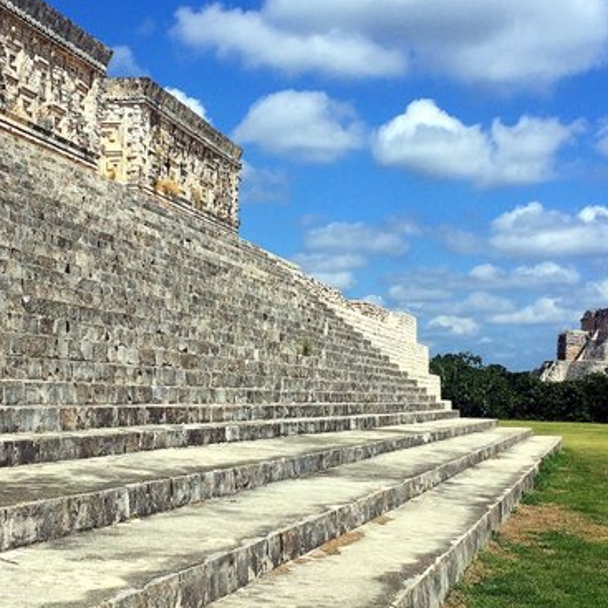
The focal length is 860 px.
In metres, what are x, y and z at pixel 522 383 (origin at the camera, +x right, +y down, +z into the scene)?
(11.46, 4.20, 46.12)

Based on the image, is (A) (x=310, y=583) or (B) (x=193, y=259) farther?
(B) (x=193, y=259)

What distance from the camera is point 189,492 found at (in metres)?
5.31

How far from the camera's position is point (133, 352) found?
8.77 m

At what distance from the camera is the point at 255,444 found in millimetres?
8183

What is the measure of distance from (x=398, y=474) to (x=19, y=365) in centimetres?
350

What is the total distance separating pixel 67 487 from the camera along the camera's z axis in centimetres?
435

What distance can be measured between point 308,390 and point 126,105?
44.0 feet

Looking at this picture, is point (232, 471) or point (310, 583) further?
point (232, 471)

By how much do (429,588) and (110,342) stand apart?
481cm

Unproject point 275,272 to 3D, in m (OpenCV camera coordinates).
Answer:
(-0.70, -0.76, 20.94)

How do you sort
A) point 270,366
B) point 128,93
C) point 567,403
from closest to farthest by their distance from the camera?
point 270,366
point 128,93
point 567,403

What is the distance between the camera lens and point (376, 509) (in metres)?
6.44

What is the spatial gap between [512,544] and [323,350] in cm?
875

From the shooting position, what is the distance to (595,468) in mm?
15296

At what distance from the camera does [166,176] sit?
994 inches

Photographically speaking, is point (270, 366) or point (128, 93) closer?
point (270, 366)

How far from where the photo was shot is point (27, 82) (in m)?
18.9

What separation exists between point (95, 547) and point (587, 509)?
24.6 ft

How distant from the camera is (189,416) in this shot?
27.1 ft

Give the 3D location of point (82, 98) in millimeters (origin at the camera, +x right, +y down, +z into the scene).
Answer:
(-5516, -5096, 21190)

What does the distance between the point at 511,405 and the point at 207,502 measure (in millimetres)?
40679

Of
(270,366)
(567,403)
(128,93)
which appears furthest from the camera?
(567,403)
